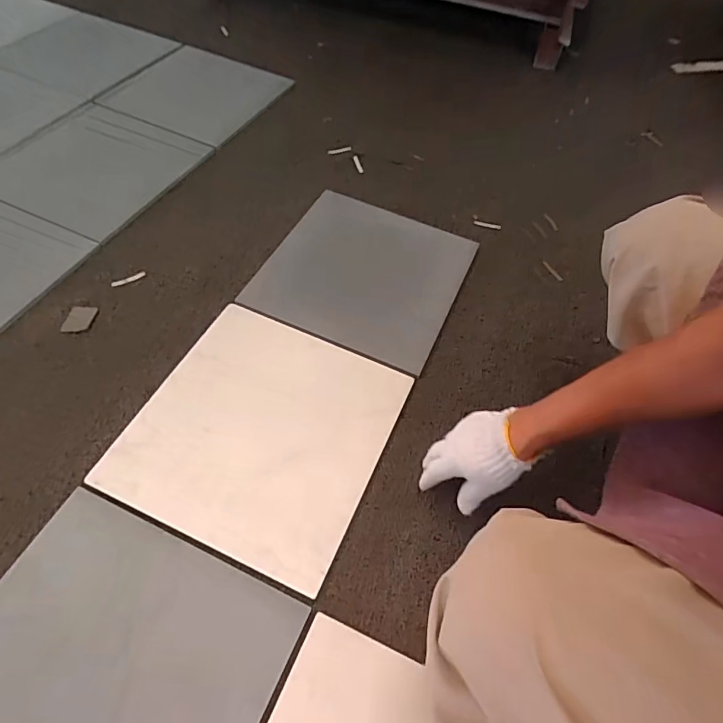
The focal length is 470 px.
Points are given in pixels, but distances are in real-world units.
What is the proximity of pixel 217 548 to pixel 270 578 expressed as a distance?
0.07 m

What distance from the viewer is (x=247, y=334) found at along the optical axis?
69.2 centimetres

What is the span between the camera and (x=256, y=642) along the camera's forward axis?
499mm

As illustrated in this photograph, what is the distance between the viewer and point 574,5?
3.299ft

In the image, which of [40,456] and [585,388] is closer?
[585,388]

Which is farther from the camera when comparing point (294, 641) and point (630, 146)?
point (630, 146)

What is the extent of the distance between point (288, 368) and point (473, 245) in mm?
406

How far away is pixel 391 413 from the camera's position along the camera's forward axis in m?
0.65

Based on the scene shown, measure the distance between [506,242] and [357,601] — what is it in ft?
2.10

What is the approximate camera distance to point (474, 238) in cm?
84.1

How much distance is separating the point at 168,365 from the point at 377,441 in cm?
31.6

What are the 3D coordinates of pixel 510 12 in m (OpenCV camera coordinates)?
(0.388, -0.904, 1.180)

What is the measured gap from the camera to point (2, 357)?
66.6 cm

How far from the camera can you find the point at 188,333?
70.5cm

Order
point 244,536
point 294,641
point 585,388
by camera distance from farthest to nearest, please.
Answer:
1. point 244,536
2. point 294,641
3. point 585,388

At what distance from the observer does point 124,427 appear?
2.036 ft

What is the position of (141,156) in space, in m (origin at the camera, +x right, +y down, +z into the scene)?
(-0.471, -0.440, 1.018)

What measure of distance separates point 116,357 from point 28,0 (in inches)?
50.98

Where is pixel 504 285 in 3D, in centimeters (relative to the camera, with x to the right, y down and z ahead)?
(24.3, -12.9, 78.6)

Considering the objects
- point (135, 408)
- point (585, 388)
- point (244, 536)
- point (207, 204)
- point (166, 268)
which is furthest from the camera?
point (207, 204)

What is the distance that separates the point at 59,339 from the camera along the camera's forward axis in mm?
686

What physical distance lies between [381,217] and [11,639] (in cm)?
74.3

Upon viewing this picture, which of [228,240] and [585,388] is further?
[228,240]
